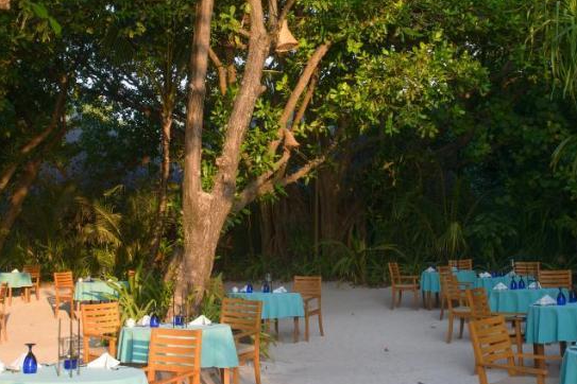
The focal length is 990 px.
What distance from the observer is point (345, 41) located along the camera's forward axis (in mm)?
12329

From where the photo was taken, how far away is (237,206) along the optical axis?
12127 mm

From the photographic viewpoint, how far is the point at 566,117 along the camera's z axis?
1416 cm

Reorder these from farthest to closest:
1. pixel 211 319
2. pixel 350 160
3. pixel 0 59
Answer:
pixel 350 160 > pixel 0 59 > pixel 211 319

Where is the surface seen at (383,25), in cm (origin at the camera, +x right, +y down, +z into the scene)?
(114, -201, 1190)

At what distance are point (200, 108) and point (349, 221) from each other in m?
8.40

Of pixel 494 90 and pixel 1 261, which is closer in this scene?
pixel 494 90

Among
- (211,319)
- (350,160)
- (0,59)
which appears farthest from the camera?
(350,160)

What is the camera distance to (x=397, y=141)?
1775cm

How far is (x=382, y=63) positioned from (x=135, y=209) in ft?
26.5

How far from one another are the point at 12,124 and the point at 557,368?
10969 millimetres

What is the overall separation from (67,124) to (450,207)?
7230mm

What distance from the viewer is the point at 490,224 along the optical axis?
1562 cm

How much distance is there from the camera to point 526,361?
952cm

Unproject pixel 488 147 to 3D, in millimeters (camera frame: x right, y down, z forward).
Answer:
(2874, -647, 14461)

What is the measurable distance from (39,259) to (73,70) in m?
4.08

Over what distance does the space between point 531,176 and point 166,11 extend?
5817mm

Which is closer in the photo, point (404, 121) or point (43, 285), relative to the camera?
point (404, 121)

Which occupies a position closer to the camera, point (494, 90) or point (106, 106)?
point (494, 90)

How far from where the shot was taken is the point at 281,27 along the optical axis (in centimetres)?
1009

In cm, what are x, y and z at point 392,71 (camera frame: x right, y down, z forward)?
(125, -146, 1194)

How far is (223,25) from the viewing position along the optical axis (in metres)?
12.1

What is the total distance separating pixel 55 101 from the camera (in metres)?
17.0
